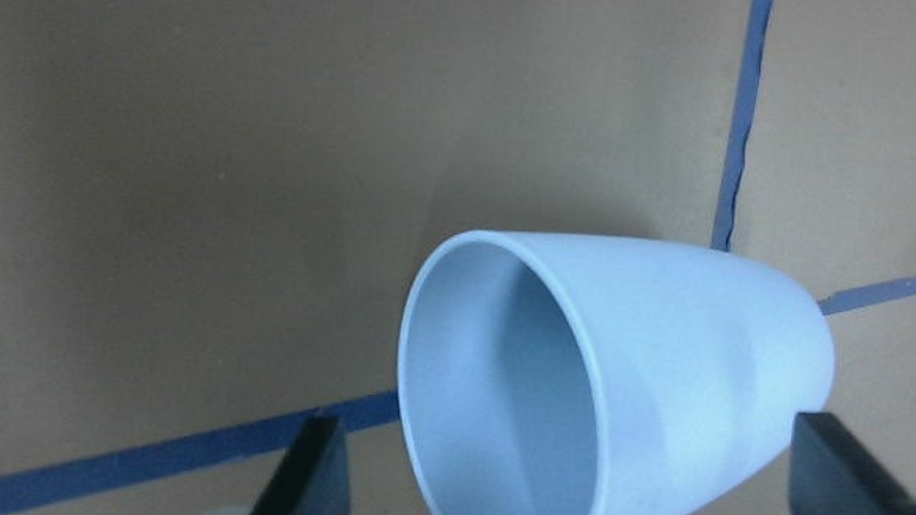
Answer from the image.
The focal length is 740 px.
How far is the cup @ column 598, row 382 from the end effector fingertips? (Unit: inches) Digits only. 1.0
